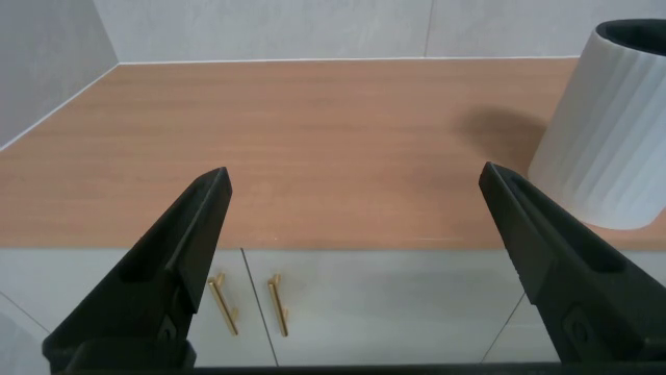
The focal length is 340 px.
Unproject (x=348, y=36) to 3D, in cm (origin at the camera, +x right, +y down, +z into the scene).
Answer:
(3.9, -36.8, 81.7)

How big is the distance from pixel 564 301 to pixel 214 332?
1.969 feet

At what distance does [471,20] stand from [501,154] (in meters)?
0.439

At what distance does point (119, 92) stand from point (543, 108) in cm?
87.0

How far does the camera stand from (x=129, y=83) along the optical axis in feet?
2.493

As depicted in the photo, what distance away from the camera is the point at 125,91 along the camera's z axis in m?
0.731

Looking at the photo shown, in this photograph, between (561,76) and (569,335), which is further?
(561,76)

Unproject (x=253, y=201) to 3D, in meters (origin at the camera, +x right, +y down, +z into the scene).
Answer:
(-0.105, 0.016, 0.452)

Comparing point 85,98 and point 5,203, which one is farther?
point 85,98

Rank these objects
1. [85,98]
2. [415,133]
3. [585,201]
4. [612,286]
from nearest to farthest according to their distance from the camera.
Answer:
[612,286] → [585,201] → [415,133] → [85,98]

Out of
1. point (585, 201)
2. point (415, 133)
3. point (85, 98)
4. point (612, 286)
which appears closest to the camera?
point (612, 286)

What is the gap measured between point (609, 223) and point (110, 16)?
1.033 metres

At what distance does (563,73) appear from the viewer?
2.508ft

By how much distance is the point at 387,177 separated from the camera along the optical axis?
485mm

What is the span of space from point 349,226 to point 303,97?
14.41 inches

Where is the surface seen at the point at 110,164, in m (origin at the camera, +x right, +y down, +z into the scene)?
(-0.347, -0.040, 0.527)

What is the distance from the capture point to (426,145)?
21.48 inches

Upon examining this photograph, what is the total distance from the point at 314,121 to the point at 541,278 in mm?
548

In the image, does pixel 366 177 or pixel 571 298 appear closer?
pixel 571 298

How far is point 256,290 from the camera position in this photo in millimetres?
474

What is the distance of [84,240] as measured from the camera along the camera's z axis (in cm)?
40.9

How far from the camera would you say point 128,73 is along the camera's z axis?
2.651ft

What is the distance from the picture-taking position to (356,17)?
0.786 metres
